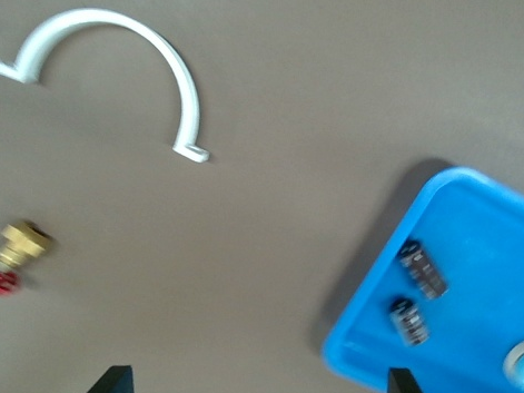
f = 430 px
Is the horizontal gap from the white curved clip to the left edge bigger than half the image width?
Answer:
no
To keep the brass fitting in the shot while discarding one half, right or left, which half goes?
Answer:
right
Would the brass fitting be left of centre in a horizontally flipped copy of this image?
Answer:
no
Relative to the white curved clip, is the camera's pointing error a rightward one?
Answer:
yes
